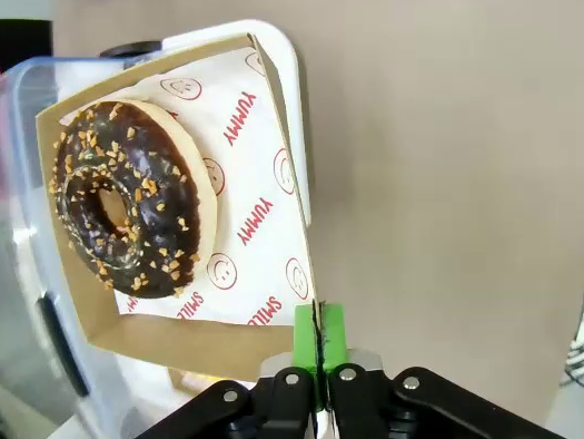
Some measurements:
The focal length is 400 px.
[request] Range to pixel (468, 437)? Tell me briefly.
[reply] 8.0 cm or so.
[request] Taking the cardboard tray near (175, 341) as the closer one, how much farther is pixel (436, 347)? Tell me briefly.
[reply] Around 18.1 cm deeper.
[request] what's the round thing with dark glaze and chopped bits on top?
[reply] It's a ring donut.
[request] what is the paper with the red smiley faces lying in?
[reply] It's lying in an open cardboard box.
[request] What distance separates pixel (352, 184) from the camera? Tell me briefly.
[reply] Maybe 34.5 cm.
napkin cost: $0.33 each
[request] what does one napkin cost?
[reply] $0.33
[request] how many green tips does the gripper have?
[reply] The gripper has two green tips.
[request] Distance, pixel (578, 327) to the cardboard tray near (175, 341)? Tell me briefly.
[reply] Close to 49.9 cm.
